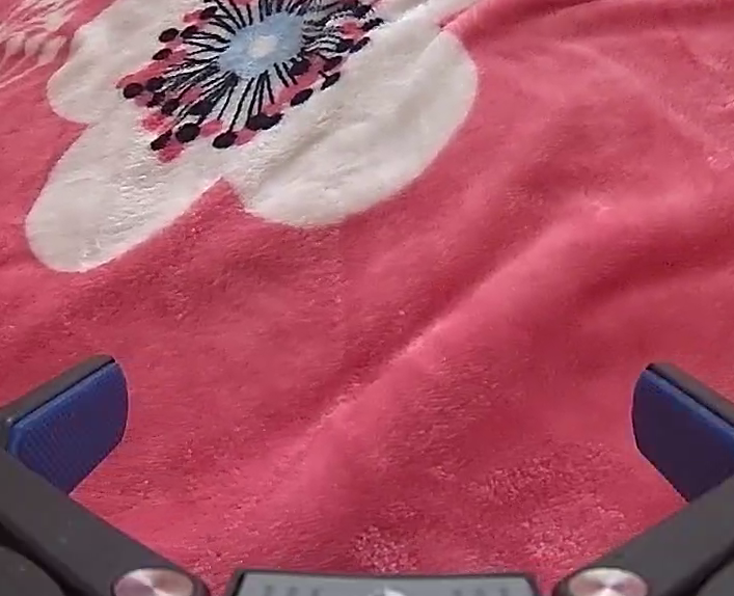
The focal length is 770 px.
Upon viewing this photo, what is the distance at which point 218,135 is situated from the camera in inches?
10.93

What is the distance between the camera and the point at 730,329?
18.8 cm

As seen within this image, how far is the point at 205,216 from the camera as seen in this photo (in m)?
0.25

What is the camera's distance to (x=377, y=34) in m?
0.29

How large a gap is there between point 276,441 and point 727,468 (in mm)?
126

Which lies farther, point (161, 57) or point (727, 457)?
point (161, 57)

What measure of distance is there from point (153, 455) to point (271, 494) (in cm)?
3.8

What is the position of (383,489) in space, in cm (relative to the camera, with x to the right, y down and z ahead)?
(0.4, 4.7, 18.7)

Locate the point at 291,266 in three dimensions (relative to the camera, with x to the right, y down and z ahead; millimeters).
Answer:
(-23, -10, 236)

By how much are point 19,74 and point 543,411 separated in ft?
0.96

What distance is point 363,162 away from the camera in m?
0.25

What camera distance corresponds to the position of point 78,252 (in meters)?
0.26

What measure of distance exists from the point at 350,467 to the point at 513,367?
49 millimetres

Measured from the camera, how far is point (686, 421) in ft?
0.38

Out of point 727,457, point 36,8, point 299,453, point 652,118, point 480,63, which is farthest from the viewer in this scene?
point 36,8

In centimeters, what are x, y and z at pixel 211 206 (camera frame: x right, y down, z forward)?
(-5.2, -3.0, 25.5)

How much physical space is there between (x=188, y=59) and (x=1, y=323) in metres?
0.14

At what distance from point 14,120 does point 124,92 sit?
58mm

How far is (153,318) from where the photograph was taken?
0.771 ft

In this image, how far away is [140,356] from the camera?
22.8cm

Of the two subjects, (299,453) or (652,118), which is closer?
(299,453)

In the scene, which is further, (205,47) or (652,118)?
(205,47)

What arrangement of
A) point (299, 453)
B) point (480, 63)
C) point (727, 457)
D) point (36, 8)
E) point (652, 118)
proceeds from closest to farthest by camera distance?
point (727, 457) < point (299, 453) < point (652, 118) < point (480, 63) < point (36, 8)
